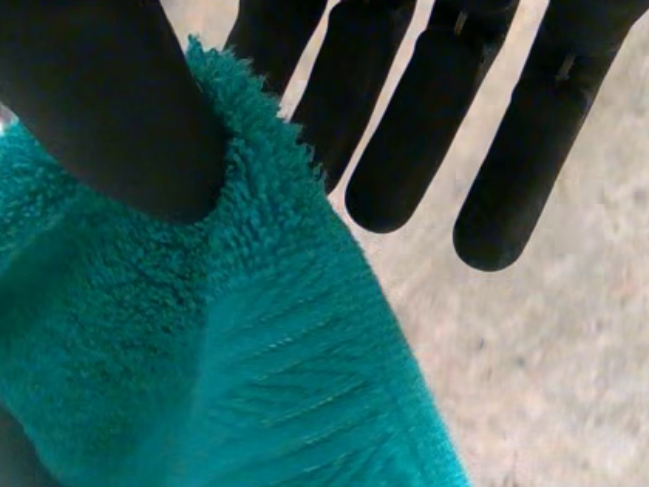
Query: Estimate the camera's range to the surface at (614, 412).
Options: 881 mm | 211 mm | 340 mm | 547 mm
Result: 547 mm
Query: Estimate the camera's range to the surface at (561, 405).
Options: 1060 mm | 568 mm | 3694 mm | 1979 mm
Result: 568 mm
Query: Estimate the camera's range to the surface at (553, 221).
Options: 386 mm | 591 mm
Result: 591 mm
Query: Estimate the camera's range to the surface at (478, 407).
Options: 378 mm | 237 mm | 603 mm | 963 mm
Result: 603 mm
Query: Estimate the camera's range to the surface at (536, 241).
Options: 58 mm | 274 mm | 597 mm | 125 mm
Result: 597 mm
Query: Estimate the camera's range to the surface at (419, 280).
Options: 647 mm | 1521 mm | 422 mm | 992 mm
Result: 647 mm
